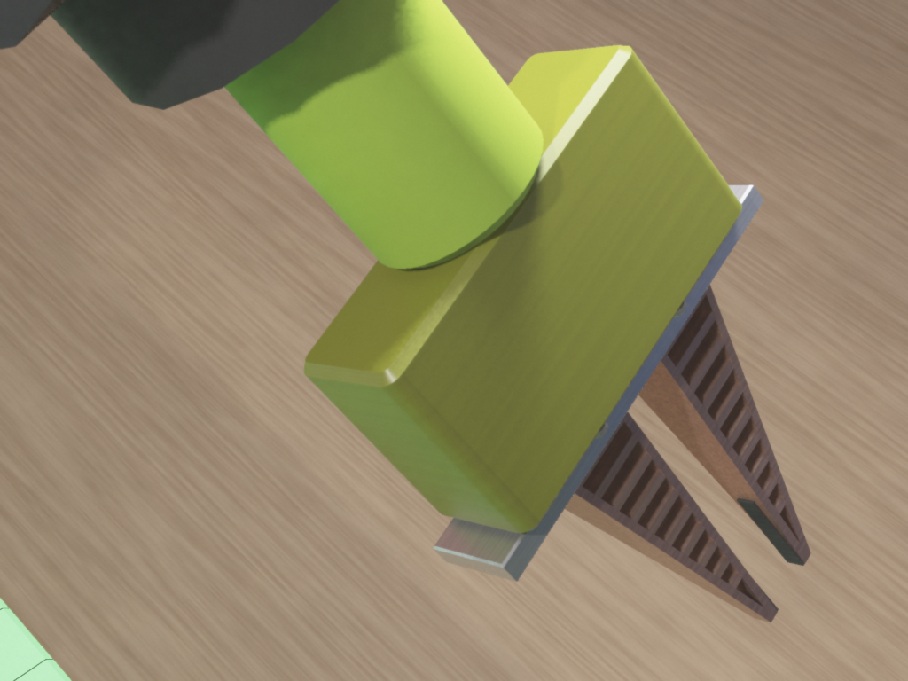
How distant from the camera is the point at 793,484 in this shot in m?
1.398

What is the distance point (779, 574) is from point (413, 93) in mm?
1087

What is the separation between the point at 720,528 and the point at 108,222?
25.76 inches

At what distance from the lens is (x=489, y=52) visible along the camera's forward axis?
5.886 feet

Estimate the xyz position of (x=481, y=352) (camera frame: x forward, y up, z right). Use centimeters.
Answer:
(32.8, -0.2, 0.5)

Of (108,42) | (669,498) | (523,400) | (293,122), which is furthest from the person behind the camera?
(669,498)

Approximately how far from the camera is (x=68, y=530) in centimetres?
135.2

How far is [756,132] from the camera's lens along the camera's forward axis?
171.1 centimetres

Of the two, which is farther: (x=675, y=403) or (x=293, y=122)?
(x=675, y=403)

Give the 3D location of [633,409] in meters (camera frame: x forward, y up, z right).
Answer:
(1.452, -0.060, 0.156)

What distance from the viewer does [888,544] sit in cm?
135.8

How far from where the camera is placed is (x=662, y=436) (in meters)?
1.431

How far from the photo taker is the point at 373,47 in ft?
0.992

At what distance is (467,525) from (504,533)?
0.040ft

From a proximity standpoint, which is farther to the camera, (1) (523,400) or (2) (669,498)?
(2) (669,498)

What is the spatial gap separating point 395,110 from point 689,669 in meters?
1.027

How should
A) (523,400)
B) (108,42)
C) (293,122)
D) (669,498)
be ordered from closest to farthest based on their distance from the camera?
(108,42) → (293,122) → (523,400) → (669,498)

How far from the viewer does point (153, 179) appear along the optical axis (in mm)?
1645

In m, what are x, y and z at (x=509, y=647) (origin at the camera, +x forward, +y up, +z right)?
(1.284, -0.236, 0.043)

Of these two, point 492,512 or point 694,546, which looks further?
point 694,546

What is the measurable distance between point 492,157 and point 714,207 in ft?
0.222

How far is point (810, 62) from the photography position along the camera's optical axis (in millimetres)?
1793

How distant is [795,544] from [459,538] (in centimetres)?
10.0
